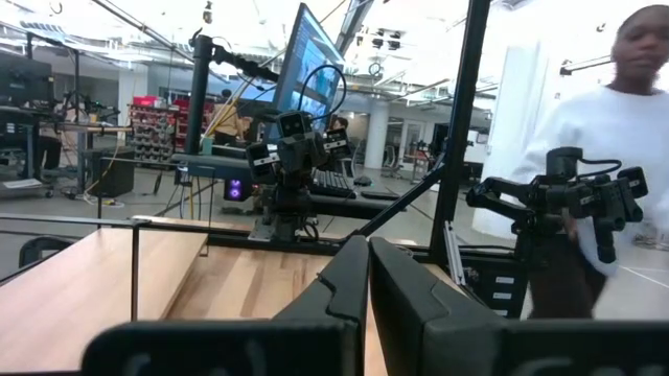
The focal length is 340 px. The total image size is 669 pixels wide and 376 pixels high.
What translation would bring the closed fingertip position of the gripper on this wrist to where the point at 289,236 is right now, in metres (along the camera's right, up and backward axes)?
(-0.124, -0.086, -0.687)

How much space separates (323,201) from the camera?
4.015 ft

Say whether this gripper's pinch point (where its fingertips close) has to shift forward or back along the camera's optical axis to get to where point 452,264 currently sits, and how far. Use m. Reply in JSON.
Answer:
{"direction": "forward", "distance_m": 0.600}

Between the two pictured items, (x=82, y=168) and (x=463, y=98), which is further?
(x=82, y=168)

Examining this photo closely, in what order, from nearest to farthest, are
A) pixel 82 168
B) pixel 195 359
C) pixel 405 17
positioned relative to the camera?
pixel 195 359 < pixel 82 168 < pixel 405 17

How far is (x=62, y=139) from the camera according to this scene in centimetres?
411.7

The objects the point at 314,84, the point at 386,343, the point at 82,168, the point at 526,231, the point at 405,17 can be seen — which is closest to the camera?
the point at 386,343

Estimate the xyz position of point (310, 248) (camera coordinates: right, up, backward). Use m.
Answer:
(-0.061, -0.129, -0.779)

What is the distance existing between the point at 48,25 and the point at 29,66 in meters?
0.728

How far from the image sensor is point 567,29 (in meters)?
3.600

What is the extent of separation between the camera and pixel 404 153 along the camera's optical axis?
4725mm

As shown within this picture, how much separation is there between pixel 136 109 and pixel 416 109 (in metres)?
3.666

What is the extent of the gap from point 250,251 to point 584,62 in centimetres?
431.9

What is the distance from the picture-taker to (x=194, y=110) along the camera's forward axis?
1.283m

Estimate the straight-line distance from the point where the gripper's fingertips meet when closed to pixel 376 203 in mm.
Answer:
1111

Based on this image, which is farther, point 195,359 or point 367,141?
point 367,141

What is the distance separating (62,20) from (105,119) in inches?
50.86

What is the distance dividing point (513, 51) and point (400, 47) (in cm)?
168.1

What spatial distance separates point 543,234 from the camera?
0.755 meters

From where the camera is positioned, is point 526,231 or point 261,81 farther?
point 261,81

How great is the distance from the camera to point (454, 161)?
813mm

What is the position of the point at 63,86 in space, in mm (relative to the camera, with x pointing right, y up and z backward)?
(-3614, 1393, -4409)

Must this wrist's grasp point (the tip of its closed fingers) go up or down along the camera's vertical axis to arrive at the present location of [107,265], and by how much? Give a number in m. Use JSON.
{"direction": "down", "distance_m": 0.098}

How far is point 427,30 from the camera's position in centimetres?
467.0

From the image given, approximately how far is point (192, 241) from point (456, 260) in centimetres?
54.0

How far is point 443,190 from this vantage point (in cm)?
82.1

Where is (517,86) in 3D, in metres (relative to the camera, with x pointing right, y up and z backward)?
(1.879, 1.102, -3.501)
